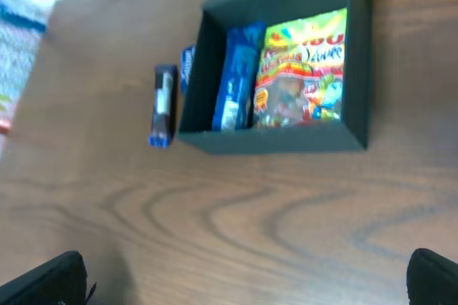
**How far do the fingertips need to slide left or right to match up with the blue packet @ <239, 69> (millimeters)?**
Close to 6 millimetres left.

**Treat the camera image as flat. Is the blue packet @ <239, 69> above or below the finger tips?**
In the camera image, the blue packet @ <239, 69> is above the finger tips.

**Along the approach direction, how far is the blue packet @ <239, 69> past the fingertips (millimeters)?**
Roughly 354 millimetres ahead of the tips.

